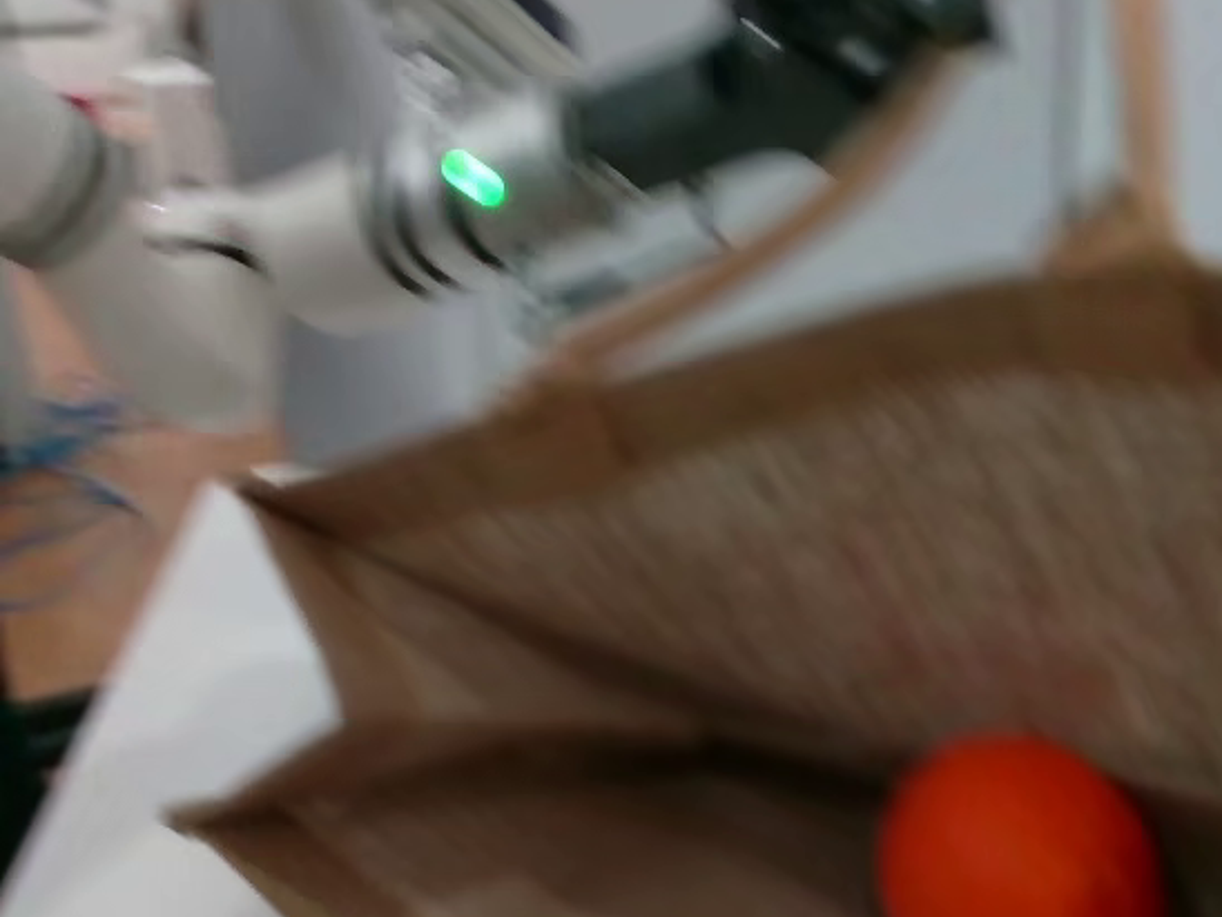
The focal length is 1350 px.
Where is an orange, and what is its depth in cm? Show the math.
Location: (1017, 864)
Opposite edges: (877, 870), (1158, 870)
Span in the image = 1158 - 877 = 281 px
Real span ~ 8.0 cm
Depth = focal length * real span / span in the image = 1350 * 8.0 / 281 = 38.4 cm
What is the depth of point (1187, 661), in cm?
35.8
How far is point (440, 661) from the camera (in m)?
0.43
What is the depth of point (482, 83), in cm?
52.2
